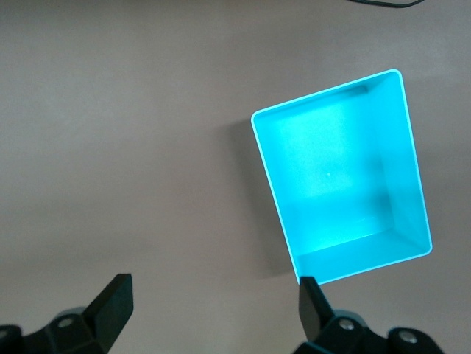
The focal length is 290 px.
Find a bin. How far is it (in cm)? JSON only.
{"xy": [331, 169], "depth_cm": 56.2}
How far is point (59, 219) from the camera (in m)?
0.582
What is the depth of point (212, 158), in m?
0.559
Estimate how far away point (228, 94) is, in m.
0.535
